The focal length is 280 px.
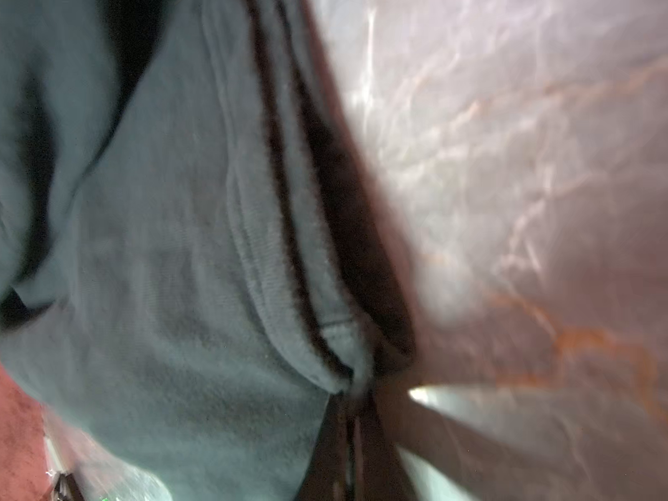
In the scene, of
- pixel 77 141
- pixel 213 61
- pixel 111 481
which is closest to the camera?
pixel 213 61

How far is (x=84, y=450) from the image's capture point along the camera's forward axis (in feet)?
1.313

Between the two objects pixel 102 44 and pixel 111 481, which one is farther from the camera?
pixel 111 481

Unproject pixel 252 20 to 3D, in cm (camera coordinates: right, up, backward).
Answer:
(-2.6, 7.0, -9.1)

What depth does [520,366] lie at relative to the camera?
0.068m

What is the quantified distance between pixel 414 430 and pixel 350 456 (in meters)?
0.024

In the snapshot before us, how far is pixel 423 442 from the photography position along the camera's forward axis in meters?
0.087

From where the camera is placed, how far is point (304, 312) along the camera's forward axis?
0.299 ft

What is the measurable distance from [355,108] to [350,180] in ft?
0.066

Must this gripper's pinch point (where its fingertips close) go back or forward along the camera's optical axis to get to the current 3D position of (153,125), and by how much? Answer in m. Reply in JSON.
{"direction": "forward", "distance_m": 0.025}

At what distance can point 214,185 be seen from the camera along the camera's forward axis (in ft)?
0.334

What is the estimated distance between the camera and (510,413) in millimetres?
71

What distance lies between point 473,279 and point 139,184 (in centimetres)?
13.9

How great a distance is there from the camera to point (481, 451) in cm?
7.7

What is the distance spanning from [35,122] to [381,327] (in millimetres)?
188

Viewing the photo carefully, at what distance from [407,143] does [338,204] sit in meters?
0.028

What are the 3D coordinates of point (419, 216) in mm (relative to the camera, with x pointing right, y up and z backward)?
(24, 9, -79)

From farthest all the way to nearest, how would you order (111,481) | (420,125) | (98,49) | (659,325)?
1. (111,481)
2. (98,49)
3. (420,125)
4. (659,325)

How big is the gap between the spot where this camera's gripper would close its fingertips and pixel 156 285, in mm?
86

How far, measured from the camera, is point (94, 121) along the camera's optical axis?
0.137 meters

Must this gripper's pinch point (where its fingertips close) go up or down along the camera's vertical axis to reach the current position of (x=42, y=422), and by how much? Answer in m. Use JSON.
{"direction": "down", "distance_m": 0.291}

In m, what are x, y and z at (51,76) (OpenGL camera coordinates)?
(-0.127, 0.074, -0.129)

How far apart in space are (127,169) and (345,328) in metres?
0.124

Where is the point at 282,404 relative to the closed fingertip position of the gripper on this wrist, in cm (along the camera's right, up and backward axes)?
(-2.2, -0.6, -1.1)

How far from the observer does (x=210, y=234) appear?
103mm

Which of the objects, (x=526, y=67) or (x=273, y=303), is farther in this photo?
(x=273, y=303)

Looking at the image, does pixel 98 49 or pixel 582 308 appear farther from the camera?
pixel 98 49
